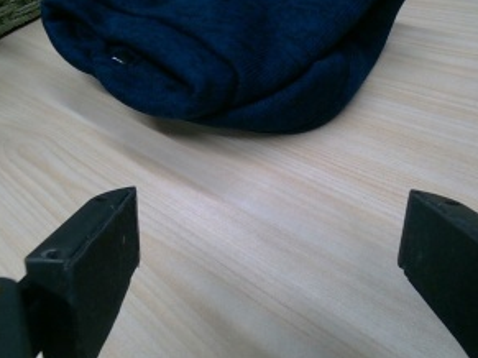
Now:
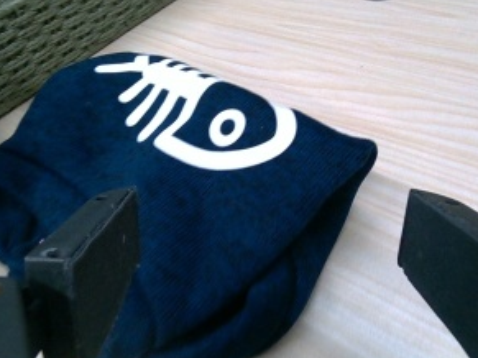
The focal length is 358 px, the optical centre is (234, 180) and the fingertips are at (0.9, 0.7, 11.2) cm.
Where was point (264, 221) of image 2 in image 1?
[325, 10]
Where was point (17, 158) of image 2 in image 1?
out of view
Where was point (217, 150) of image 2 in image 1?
out of view
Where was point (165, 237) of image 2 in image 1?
[240, 24]
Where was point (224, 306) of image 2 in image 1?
[292, 74]
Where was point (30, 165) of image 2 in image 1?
[102, 5]
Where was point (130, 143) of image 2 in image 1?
out of view
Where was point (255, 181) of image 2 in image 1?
out of view
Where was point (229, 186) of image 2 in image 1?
out of view
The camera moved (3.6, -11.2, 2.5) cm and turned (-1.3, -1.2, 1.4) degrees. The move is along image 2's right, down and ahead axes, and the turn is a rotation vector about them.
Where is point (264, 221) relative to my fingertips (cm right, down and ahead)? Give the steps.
In image 1: (325, 10)
Lens distortion: small
With the camera's turn undone = (325, 10) rotated by (1.3, 1.2, -1.4) degrees = (330, -3)
Parallax in y = -3 - 221 = -224 px
Pixels from centre = -3 - 180 = -183 px
Depth = (focal length * move down - pixels from centre * move ahead) / parallax = (358 * (-11.2) - (-183) * 2.5) / (-224) = (-4009.6 - (-457.5)) / (-224) = -3552.1 / (-224) = 15.9 cm
Right of the camera = (x - centre x) * depth / focal length = (264 - 234) * 15.9 / 358 = 1.3 cm
Down from the camera = (y - centre y) * depth / focal length = (221 - 180) * 15.9 / 358 = 1.8 cm
From the fingertips = (right, down, depth) - fingertips = (1.3, 1.8, 15.9) - (0.9, 0.7, 11.2) = (0.4, 1.1, 4.7) cm
Between the fingers? no
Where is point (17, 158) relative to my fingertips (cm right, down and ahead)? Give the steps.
In image 1: out of view, so can't triangulate
Depth by eye ≈ 21.4 cm
Right of the camera = (x - centre x) * depth / focal length = (17 - 234) * 21.4 / 358 = -13.0 cm
Down from the camera = (y - centre y) * depth / focal length = (158 - 180) * 21.4 / 358 = -1.3 cm
From the fingertips = (right, down, depth) - fingertips = (-13.0, -1.3, 21.4) - (0.9, 0.7, 11.2) = (-13.9, -2.0, 10.2) cm
Between the fingers? no
